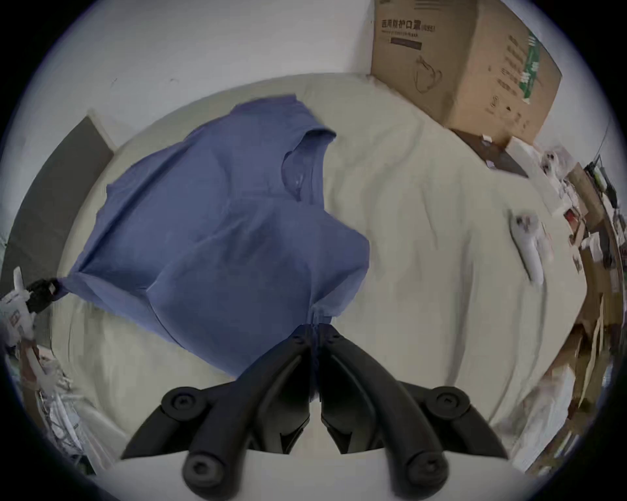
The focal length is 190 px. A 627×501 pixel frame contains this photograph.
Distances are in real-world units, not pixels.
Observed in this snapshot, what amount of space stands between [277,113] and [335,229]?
320 mm

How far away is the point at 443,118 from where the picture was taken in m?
0.324

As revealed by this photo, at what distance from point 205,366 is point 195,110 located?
784 mm

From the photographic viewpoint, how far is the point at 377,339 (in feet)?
0.481

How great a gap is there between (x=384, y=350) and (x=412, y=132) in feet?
1.277

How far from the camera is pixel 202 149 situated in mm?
272

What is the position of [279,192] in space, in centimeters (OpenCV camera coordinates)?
(-4.2, -7.2, 22.1)

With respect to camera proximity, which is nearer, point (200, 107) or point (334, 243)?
point (334, 243)

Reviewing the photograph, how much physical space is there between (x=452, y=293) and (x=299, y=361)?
0.176m

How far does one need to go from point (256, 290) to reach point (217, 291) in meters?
0.043

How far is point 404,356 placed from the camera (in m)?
0.137

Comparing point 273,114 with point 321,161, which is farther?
point 273,114

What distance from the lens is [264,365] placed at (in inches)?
2.67

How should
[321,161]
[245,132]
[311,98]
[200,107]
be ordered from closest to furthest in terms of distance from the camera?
[321,161], [245,132], [311,98], [200,107]

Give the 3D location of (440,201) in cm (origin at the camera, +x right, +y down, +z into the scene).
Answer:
(17.6, -6.9, 21.3)

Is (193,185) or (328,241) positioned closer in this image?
(328,241)

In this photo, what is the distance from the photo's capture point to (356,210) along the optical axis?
0.208 m

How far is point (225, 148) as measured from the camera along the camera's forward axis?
26.5 cm

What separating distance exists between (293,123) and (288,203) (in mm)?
203

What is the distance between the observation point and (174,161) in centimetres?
27.1

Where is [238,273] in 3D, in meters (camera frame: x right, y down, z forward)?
(-0.076, 0.023, 0.179)

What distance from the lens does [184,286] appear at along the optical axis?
17.4 cm

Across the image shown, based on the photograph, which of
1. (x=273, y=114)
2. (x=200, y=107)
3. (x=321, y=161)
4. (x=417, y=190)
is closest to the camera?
(x=417, y=190)
